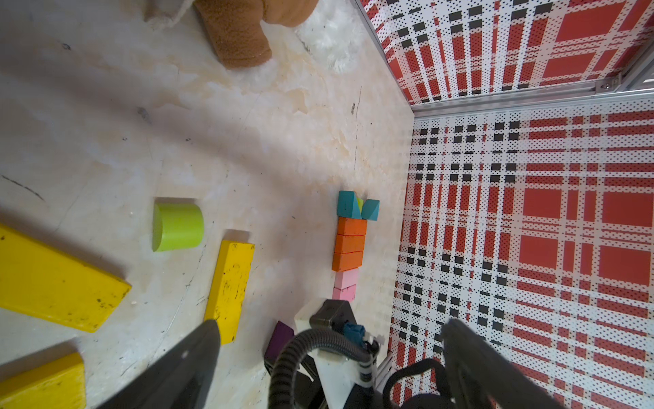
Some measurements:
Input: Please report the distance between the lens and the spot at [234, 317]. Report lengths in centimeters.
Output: 22.1 centimeters
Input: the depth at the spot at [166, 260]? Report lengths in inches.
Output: 7.2 inches
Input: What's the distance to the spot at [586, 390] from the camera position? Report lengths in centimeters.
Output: 49.5 centimeters
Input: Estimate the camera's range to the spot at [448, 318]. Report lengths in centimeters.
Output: 65.3 centimeters
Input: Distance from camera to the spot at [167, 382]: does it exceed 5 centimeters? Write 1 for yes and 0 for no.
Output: 1
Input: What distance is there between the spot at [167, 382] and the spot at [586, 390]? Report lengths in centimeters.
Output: 80.9 centimeters
